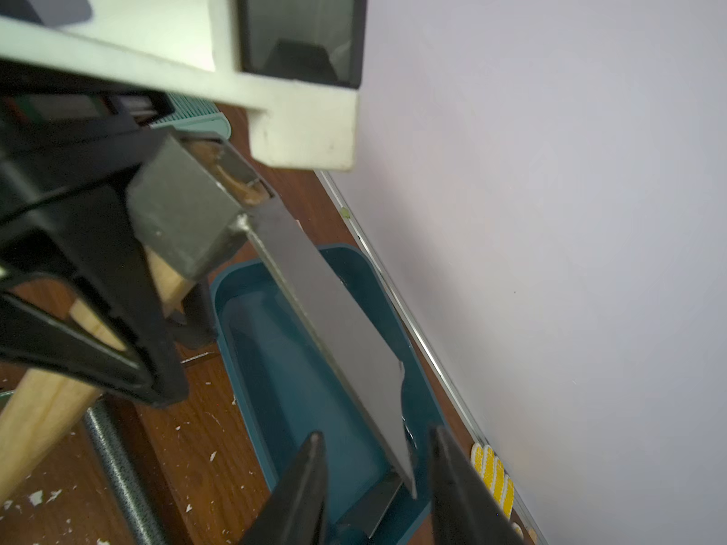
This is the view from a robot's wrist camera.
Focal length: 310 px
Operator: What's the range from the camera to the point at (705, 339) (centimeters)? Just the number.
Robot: 32.2
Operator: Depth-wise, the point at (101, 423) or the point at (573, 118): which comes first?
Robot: point at (101, 423)
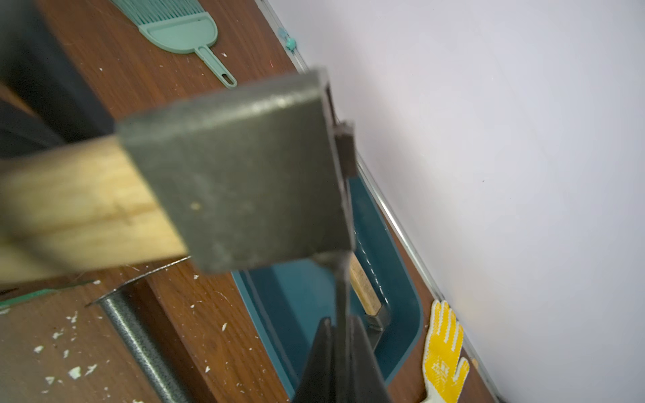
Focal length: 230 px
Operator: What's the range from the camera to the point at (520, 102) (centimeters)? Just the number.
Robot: 29.6
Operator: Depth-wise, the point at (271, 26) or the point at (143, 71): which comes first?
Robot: point at (143, 71)
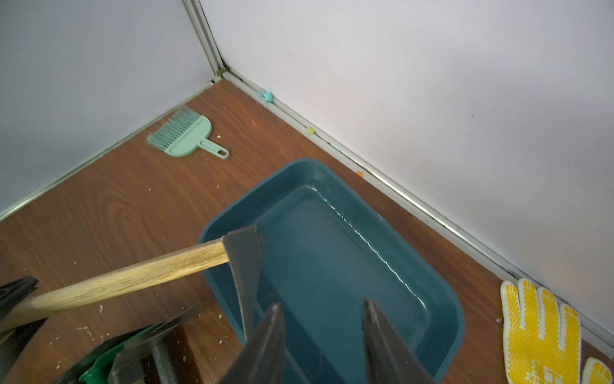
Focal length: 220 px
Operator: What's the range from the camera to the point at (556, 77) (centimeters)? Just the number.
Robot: 19.3
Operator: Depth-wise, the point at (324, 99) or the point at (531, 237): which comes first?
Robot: point at (531, 237)
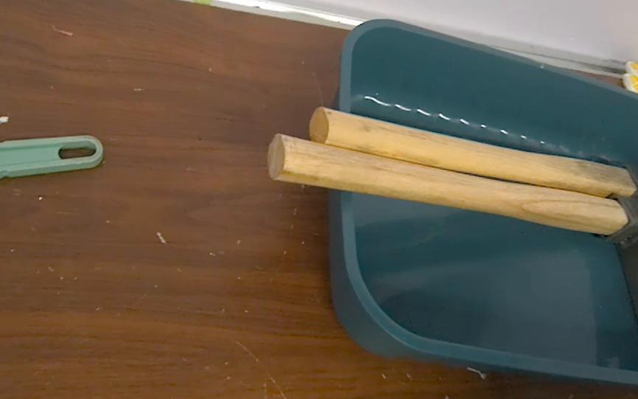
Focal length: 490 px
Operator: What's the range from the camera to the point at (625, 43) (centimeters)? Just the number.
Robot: 61.0
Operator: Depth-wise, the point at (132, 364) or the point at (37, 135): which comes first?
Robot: point at (132, 364)
